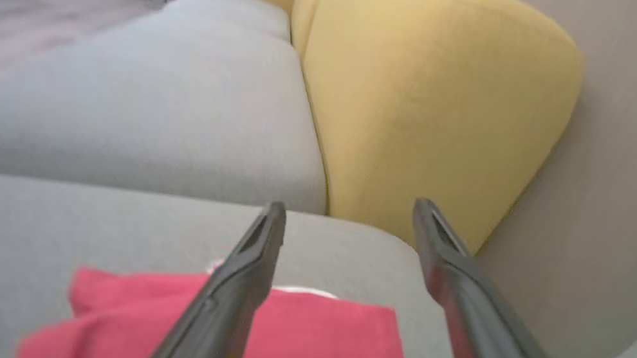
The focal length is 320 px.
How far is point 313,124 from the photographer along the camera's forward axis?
74.1 cm

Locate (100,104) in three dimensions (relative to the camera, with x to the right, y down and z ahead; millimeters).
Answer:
(-329, -113, 501)

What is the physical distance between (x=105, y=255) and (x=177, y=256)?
0.053 metres

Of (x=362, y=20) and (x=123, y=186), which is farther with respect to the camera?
(x=362, y=20)

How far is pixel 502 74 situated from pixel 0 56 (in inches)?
70.96

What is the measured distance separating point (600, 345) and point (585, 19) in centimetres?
54.8

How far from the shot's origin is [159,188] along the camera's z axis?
0.463m

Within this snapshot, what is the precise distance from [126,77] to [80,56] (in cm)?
12.9

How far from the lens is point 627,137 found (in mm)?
399

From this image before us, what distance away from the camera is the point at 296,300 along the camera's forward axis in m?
0.190

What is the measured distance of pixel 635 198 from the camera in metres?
0.378

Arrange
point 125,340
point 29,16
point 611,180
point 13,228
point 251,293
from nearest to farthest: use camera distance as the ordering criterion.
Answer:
point 251,293
point 125,340
point 13,228
point 611,180
point 29,16

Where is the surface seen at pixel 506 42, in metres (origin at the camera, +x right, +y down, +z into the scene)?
(0.239, -0.175, 0.384)

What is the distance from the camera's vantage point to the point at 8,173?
1.381 feet

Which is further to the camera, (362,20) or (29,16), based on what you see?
(29,16)

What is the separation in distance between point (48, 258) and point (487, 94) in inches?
19.31

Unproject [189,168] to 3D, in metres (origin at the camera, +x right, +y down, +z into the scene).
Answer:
(-0.185, -0.015, 0.473)

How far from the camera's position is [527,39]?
1.276ft

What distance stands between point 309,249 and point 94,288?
208 millimetres

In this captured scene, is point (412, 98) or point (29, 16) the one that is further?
point (29, 16)

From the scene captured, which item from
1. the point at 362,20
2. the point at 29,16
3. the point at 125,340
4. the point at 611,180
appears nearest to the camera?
the point at 125,340

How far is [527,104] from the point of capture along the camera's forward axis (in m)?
0.419

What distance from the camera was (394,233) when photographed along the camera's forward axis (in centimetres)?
51.9
